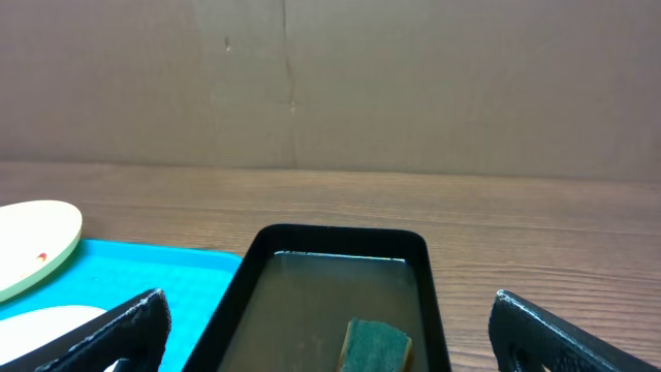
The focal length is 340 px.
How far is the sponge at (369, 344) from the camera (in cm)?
26.4
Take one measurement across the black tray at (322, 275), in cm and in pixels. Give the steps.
Actual size ≈ 19.1 cm
Opposite edges: (223, 298), (436, 298)
Size in the image = 436 - 223 = 213 px
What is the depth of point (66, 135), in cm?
68.3
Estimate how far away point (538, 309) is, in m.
0.08
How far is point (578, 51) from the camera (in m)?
0.49
